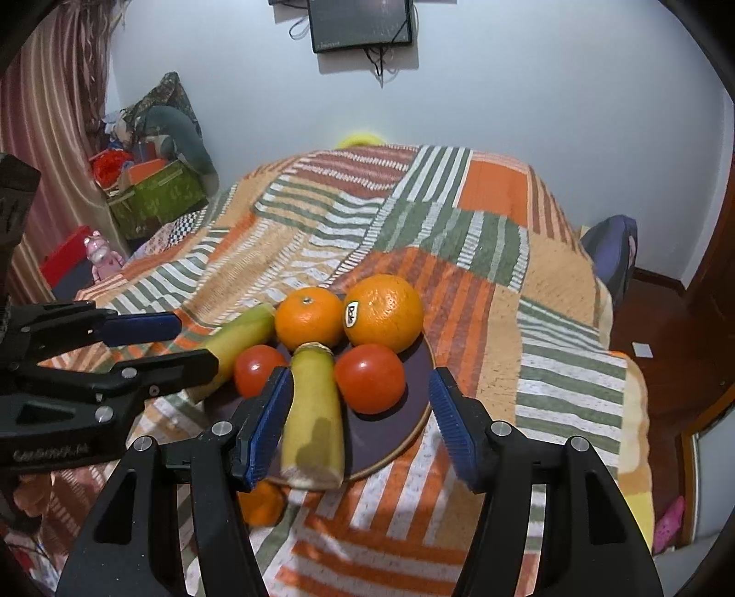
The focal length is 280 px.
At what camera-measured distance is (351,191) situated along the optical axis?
1.432ft

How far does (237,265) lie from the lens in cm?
34.1

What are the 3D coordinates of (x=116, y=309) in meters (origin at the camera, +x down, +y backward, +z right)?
(0.007, -0.295, -0.343)

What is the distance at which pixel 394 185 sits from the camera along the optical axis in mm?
433

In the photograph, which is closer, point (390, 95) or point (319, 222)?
point (319, 222)

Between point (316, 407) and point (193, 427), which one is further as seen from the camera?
point (193, 427)

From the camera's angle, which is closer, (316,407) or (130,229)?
(316,407)

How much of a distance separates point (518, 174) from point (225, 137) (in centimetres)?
140.2

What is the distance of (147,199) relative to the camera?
3.416 feet

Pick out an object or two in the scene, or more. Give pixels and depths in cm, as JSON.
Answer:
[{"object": "plate", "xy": [395, 432], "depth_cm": 17.7}, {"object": "tomato", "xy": [370, 379], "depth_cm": 17.9}]

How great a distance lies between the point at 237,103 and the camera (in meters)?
1.04

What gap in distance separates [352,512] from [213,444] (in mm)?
128

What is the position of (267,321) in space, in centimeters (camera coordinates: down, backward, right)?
(1.5, -24.8, -8.3)

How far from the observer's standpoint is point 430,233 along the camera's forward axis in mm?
347

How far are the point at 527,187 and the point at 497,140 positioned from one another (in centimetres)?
75.0

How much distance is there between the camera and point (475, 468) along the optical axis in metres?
0.06

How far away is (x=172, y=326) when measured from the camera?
0.15m

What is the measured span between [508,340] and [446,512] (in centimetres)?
15.5
